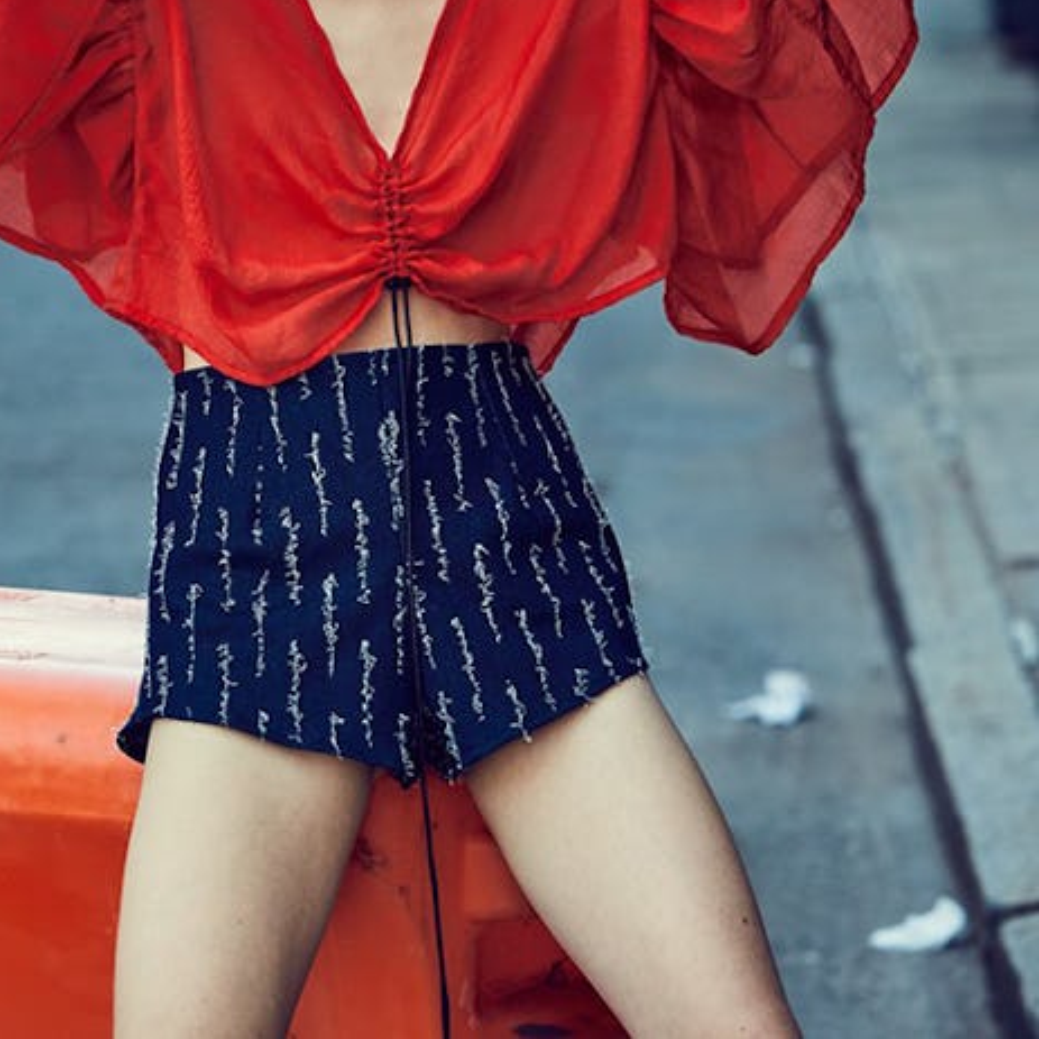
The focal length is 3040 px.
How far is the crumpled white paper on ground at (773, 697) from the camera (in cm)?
546.1
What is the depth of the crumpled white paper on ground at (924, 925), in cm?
453.1
